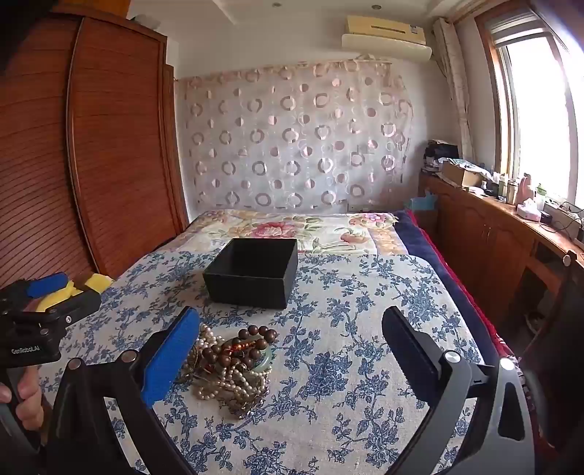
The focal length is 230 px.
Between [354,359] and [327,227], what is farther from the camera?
[327,227]

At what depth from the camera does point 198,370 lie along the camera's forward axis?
22.8 centimetres

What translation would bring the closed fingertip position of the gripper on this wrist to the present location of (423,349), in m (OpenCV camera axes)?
(0.047, 0.001, -0.064)

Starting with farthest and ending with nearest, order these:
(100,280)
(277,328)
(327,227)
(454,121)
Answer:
(454,121)
(327,227)
(100,280)
(277,328)

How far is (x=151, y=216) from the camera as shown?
113.6 cm

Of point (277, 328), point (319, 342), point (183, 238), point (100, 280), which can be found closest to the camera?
point (319, 342)

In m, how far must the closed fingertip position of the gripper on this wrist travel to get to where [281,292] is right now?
0.185

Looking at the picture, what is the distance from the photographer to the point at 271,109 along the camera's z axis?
72.82 inches

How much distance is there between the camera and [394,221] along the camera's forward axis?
4.402ft

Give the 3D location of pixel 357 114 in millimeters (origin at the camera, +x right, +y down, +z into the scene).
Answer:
(621, -1230, 1771)

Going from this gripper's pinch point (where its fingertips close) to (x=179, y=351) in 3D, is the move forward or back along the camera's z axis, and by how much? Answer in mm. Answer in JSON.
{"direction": "back", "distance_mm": 47}

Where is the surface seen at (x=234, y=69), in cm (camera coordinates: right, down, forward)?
(-55.7, -175.5, 167.5)

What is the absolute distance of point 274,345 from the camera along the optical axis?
268 mm

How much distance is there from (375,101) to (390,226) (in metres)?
1.308

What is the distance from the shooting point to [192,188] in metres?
2.268

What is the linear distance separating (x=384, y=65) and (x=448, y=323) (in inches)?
91.51

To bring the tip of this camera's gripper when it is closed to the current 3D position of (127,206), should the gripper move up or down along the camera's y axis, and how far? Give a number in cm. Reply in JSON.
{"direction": "up", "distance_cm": 24.5}

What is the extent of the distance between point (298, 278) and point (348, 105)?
199.2 cm

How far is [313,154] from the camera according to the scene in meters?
2.010

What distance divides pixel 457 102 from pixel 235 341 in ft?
7.641

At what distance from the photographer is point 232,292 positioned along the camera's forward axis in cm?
32.9

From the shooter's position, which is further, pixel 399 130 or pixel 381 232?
pixel 399 130

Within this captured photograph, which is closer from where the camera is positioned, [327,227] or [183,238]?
[183,238]

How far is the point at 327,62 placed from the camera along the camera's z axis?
5.161 feet

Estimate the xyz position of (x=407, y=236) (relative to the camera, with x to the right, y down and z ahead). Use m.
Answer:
(0.666, -0.059, 1.162)

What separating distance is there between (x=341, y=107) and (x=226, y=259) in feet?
6.521

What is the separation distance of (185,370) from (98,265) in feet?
2.915
